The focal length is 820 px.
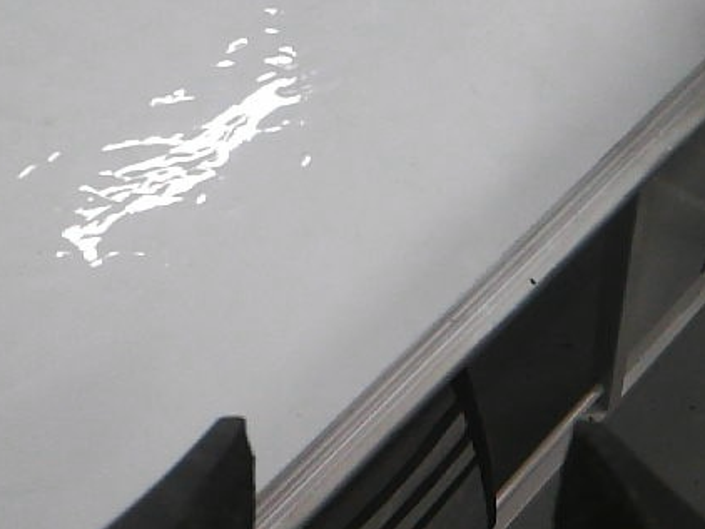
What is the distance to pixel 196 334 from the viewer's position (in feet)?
0.861

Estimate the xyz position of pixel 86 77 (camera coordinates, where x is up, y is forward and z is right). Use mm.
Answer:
(54, 244, -77)

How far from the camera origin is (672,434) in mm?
1083

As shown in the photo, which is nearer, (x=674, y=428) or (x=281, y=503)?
(x=281, y=503)

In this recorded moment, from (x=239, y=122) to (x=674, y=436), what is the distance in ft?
3.216

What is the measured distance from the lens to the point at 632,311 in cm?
57.6

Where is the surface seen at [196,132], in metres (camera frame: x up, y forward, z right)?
(0.041, 0.257, -0.048)

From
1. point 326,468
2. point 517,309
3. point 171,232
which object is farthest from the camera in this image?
point 517,309

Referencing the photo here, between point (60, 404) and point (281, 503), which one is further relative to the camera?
point (281, 503)

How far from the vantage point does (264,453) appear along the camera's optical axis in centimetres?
27.4

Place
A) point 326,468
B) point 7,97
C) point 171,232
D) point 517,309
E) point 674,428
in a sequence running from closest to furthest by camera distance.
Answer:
point 7,97 → point 171,232 → point 326,468 → point 517,309 → point 674,428

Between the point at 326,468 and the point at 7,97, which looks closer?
the point at 7,97

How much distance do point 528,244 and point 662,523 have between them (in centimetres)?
22.9

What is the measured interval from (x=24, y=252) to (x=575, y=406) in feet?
1.707

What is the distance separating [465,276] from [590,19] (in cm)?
11.2

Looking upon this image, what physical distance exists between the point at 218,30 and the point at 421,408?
14.4 cm

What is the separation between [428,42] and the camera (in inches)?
11.26

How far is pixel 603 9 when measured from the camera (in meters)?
0.315

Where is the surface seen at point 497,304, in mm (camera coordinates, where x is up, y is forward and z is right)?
(-15, 301, 53)

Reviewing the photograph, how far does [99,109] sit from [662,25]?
222 millimetres

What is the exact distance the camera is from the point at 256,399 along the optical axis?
272mm

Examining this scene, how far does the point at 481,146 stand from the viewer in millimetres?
298

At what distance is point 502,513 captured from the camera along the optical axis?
64.6cm
